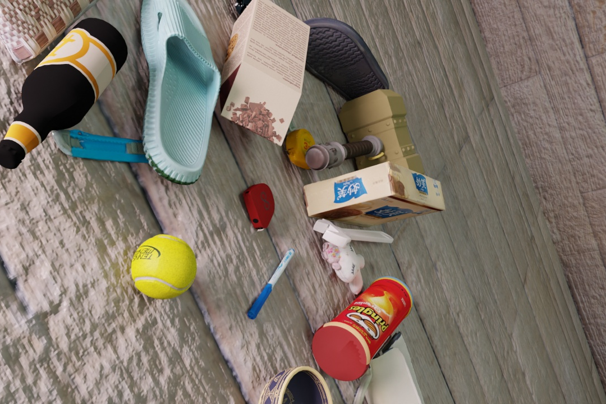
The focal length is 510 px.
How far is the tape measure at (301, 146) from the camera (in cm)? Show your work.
Edges: (303, 128), (303, 169)
Physical span parallel to the image plane ~ 6.5 cm
Apparent span = 169 - 128 = 41 px
Distance from the camera = focal length * physical span / apparent span = 510 * 6.5 / 41 = 80.9 cm
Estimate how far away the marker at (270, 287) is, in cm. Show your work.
Edges: (291, 248), (249, 318)
Physical span parallel to the image plane ~ 11.2 cm
Apparent span = sqrt((291 - 249)**2 + (318 - 248)**2) = 82 px
Distance from the camera = focal length * physical span / apparent span = 510 * 11.2 / 82 = 69.7 cm
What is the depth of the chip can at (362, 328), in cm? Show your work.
Edges: (395, 277), (325, 372)
Physical span parallel to the image plane ~ 18.5 cm
Apparent span = sqrt((395 - 325)**2 + (372 - 277)**2) = 118 px
Distance from the camera = focal length * physical span / apparent span = 510 * 18.5 / 118 = 80.0 cm
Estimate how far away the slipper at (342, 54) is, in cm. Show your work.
Edges: (311, 18), (359, 97)
Physical span parallel to the image plane ~ 17.0 cm
Apparent span = sqrt((359 - 311)**2 + (97 - 18)**2) = 92 px
Distance from the camera = focal length * physical span / apparent span = 510 * 17.0 / 92 = 94.2 cm
